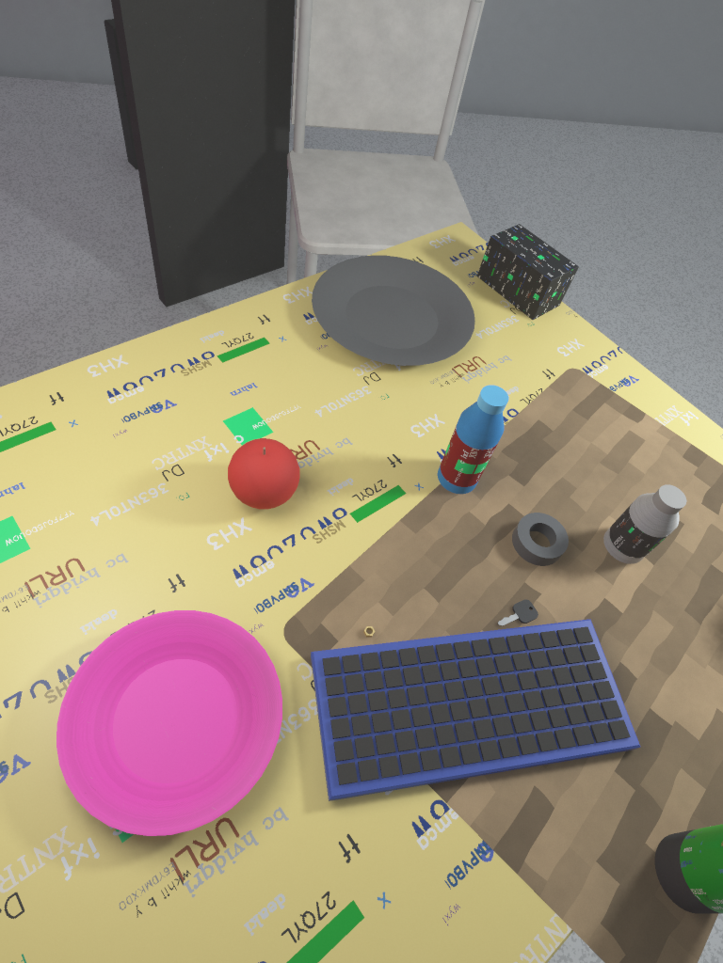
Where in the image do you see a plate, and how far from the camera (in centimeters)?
(169, 722), 55.1 centimeters

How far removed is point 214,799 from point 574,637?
38.3 centimetres

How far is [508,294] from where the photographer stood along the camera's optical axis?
3.176 ft

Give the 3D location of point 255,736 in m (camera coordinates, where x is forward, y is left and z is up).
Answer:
(0.545, 0.094, -0.226)

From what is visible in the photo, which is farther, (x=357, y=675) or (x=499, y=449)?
(x=499, y=449)

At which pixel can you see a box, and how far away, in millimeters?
(526,271), 921 millimeters

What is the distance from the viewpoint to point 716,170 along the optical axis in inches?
114.16

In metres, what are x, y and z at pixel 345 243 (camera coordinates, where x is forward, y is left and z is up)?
(1.397, 0.037, 0.541)

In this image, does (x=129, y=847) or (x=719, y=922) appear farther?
(x=719, y=922)

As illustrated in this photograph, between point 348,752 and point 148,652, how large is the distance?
0.208 metres

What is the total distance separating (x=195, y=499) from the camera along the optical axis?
2.265 feet

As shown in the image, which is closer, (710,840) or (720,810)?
(710,840)

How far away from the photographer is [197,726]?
0.552 m

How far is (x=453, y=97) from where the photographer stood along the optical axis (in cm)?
153.3

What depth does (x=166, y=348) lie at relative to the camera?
81.6 cm

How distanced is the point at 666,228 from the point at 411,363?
2.249m

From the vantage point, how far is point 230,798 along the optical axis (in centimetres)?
50.7

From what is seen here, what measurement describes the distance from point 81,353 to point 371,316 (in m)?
1.136

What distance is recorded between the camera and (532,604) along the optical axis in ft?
2.197
